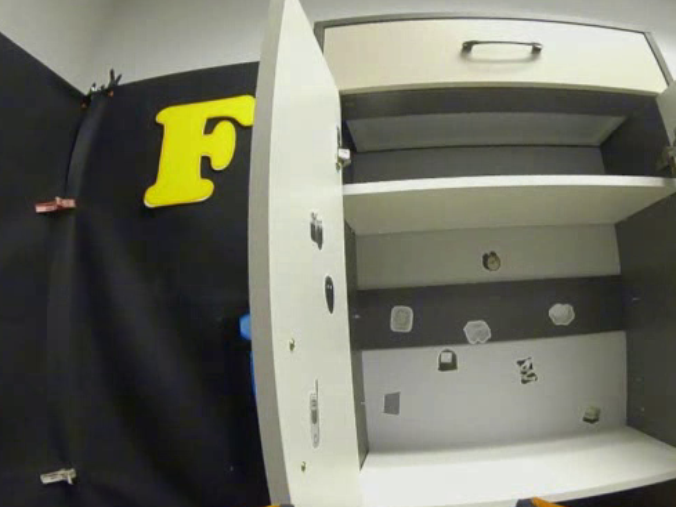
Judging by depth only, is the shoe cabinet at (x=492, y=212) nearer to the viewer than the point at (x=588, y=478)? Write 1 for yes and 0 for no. 0
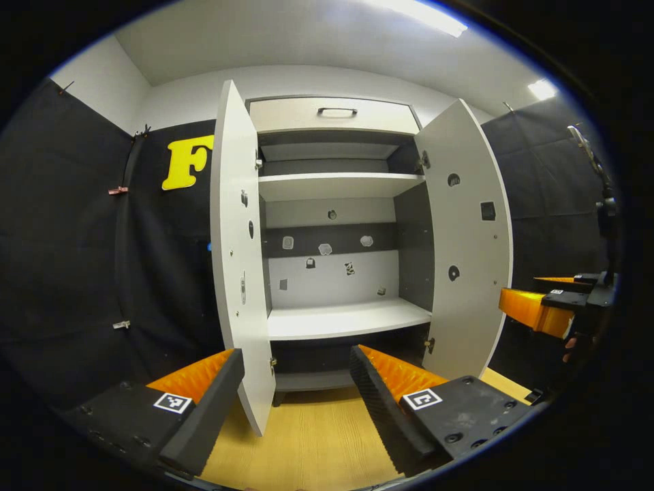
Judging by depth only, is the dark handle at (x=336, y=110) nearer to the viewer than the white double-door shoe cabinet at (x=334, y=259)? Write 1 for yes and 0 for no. 1
